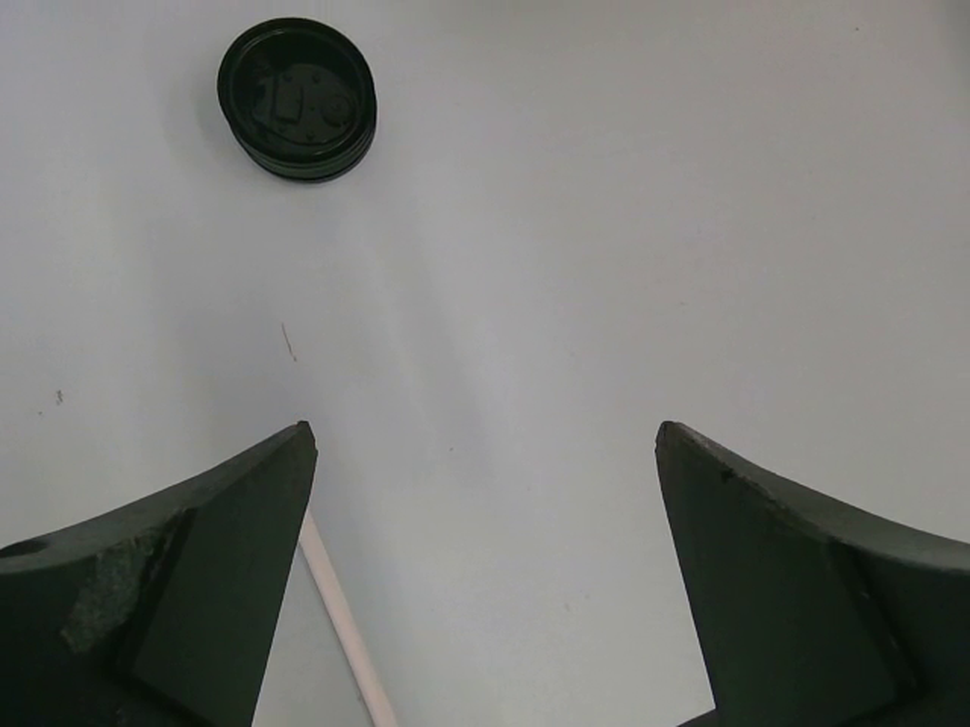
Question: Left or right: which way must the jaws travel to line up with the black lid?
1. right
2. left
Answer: 2. left

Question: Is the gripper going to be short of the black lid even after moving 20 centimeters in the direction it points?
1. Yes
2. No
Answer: 1. Yes

